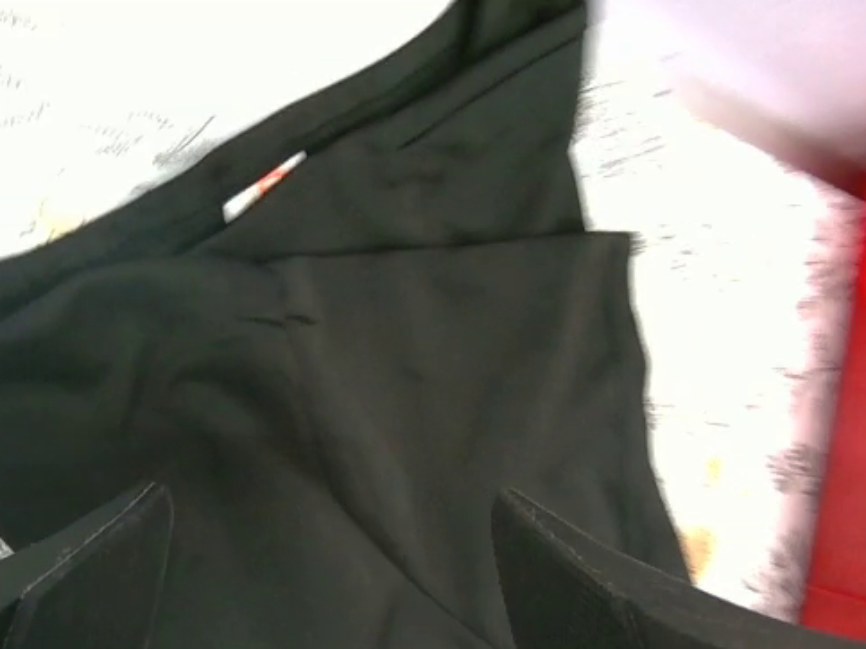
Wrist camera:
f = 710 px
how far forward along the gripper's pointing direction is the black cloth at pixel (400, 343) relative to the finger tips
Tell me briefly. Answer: Approximately 8.0 centimetres.
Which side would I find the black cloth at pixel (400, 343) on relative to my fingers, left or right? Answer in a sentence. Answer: I'd say right.
